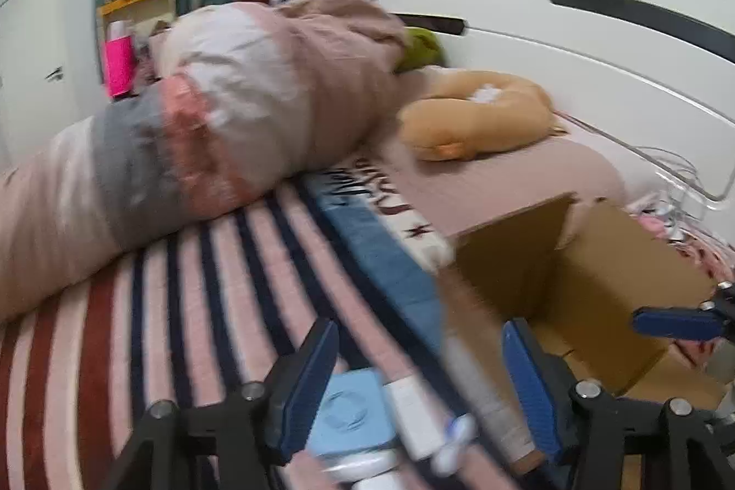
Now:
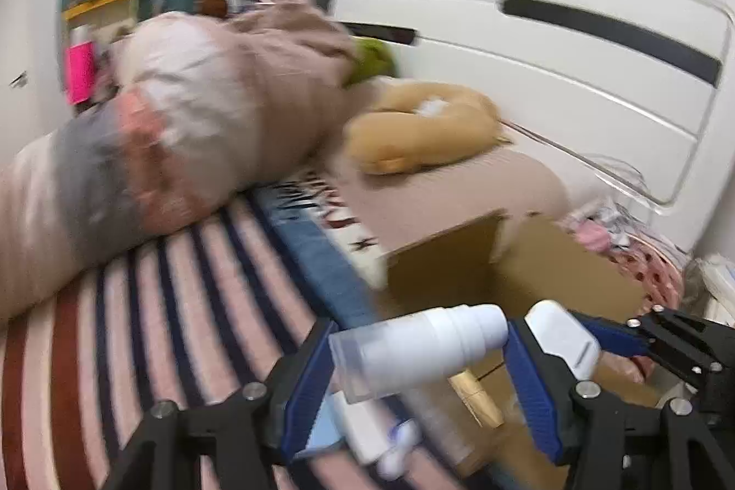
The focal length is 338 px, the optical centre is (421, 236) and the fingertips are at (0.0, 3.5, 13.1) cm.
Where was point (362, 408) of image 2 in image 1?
[417, 400]
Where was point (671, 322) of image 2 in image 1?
out of view
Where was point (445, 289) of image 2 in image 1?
[511, 275]
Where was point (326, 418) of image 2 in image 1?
[379, 410]
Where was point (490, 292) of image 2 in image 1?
[556, 280]
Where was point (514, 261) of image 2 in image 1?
[581, 247]
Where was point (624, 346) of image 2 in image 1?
[698, 331]
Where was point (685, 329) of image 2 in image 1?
out of view
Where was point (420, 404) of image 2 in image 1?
[478, 398]
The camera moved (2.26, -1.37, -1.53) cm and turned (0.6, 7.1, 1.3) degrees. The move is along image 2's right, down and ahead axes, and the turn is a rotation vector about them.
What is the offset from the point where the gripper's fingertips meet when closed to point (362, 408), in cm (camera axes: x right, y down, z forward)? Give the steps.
Same point in image 1: (417, 400)
Lens distortion: too large to triangulate
Estimated depth ≈ 30.4 cm
Right of the camera ≈ -5.9 cm
Down from the camera ≈ 17.2 cm
Offset = (right, down, depth) - fingertips = (-5.9, 17.2, 30.4) - (0.0, 3.5, 13.1) = (-5.9, 13.7, 17.3) cm
Between the fingers? no
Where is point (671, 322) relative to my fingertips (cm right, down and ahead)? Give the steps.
Same point in image 1: out of view, so can't triangulate
Estimated depth ≈ 15.8 cm
Right of the camera ≈ 15.1 cm
Down from the camera ≈ 5.2 cm
Offset = (right, down, depth) - fingertips = (15.1, 5.2, 15.8) - (0.0, 3.5, 13.1) = (15.1, 1.7, 2.7) cm
Between the fingers? no
